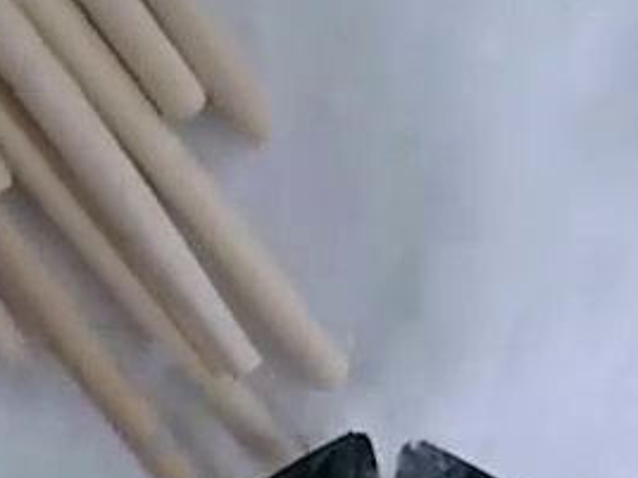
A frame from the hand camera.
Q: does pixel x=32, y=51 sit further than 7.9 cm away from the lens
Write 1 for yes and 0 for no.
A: 1
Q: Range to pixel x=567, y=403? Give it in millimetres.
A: 150 mm
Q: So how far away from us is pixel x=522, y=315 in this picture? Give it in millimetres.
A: 147 mm
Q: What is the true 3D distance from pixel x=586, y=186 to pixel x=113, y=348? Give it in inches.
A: 2.6 in
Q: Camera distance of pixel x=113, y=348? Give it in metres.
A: 0.144 m
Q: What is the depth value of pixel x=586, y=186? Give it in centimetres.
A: 14.3 cm
